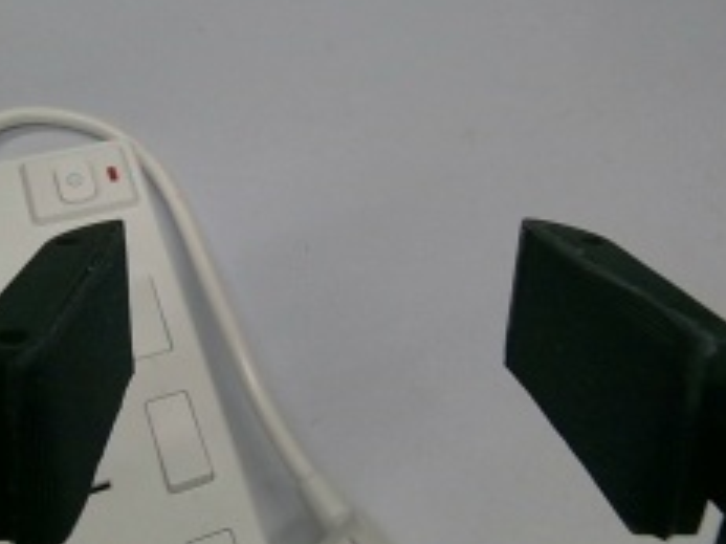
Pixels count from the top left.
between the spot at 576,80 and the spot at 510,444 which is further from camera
spot at 576,80

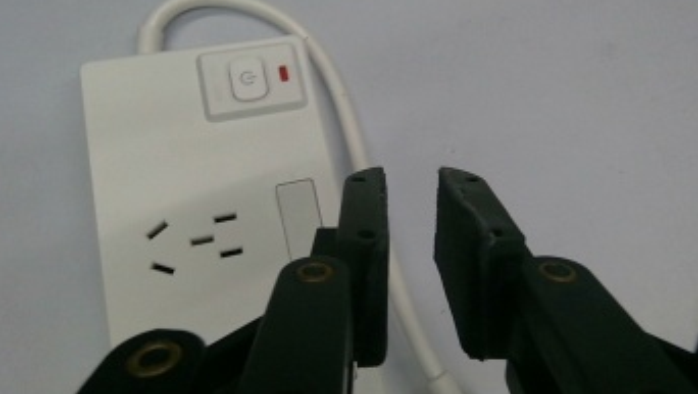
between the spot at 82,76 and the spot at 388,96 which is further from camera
spot at 388,96

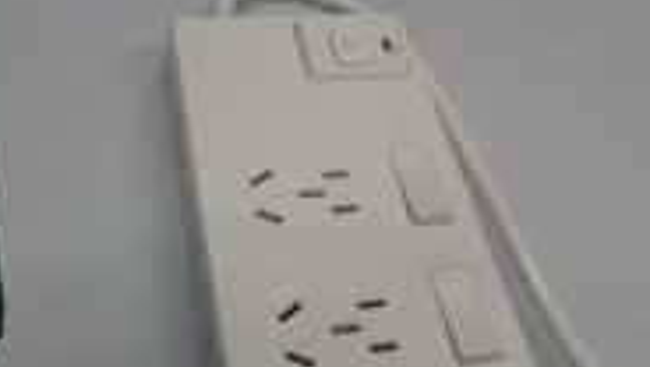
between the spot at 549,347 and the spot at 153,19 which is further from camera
spot at 153,19

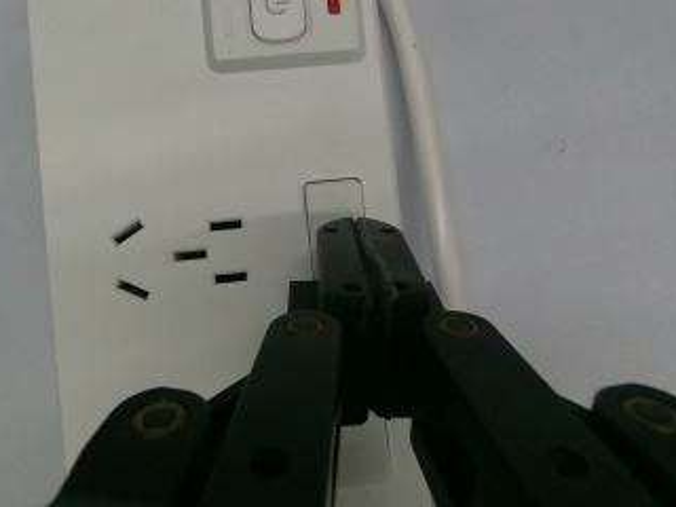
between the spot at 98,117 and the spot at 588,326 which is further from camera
spot at 588,326

